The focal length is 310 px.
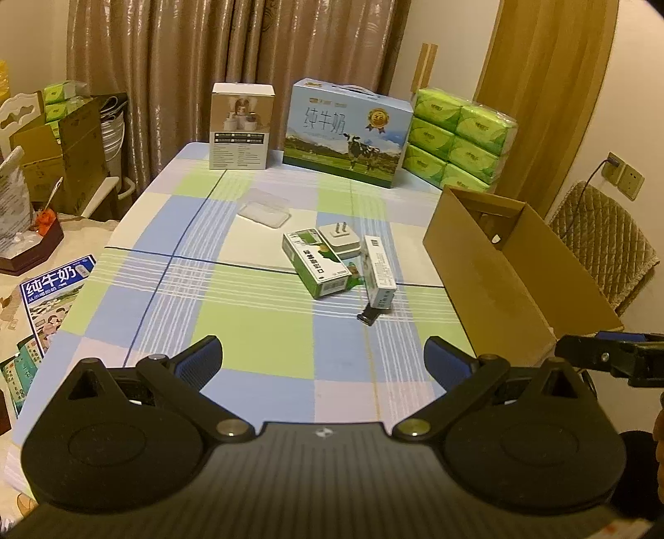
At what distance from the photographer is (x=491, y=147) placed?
0.610 metres

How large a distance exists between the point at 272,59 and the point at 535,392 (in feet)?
5.041

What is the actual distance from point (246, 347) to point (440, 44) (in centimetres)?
110.0

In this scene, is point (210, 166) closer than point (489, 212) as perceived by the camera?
No

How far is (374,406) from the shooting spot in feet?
1.009

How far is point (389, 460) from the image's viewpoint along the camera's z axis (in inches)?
1.98

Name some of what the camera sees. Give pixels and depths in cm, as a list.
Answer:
- green-and-white carton (318, 263): 42.5 cm
- open brown cardboard box (490, 265): 36.2 cm

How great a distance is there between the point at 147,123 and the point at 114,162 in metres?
0.273

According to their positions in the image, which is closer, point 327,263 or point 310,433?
point 310,433

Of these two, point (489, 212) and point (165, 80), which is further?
point (165, 80)

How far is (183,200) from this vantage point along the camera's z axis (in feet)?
1.748

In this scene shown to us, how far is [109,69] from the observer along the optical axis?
109.3 cm

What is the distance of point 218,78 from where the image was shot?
121.2cm

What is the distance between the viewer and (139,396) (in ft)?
0.262

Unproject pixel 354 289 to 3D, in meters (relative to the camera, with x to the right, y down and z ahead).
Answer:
(0.043, 0.037, 0.444)

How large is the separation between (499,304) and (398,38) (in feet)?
4.616

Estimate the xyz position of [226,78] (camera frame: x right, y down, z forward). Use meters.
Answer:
(-0.462, -0.878, 1.224)

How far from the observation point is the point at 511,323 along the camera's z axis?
316mm
